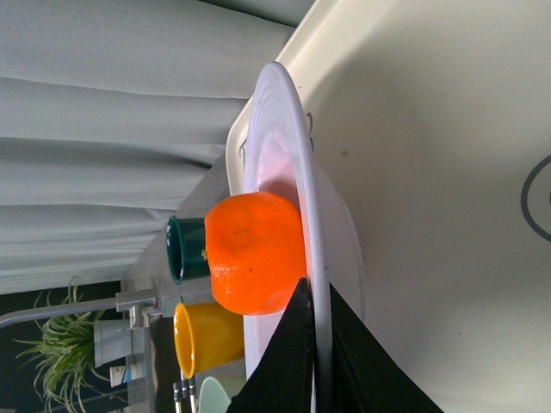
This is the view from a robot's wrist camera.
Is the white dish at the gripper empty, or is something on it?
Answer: It isn't empty, as there is a round orange fruit on it.
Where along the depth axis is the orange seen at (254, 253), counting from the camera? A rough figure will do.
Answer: 15 cm.
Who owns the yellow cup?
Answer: I can't tell from the photo who owns the yellow cup.
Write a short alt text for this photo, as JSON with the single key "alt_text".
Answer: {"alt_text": "A dark gripper at the rim of a white dish with an orange fruit on it, with cups, a plant and a grey curtain nearby"}
